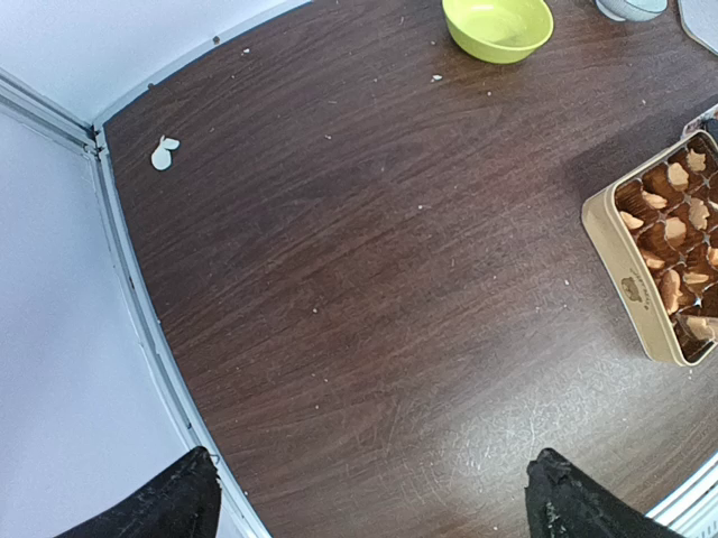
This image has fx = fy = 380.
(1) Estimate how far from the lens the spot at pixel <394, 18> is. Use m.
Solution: The camera is 0.351 m from the spot at pixel <394, 18>.
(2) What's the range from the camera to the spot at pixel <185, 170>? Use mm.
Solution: It's 348 mm away.
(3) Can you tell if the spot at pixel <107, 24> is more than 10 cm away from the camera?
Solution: Yes.
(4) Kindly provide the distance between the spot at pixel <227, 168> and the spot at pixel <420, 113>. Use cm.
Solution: About 19.6 cm apart.
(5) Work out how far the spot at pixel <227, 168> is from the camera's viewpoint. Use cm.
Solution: Around 34.5 cm.
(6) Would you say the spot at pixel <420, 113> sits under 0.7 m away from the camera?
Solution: Yes.
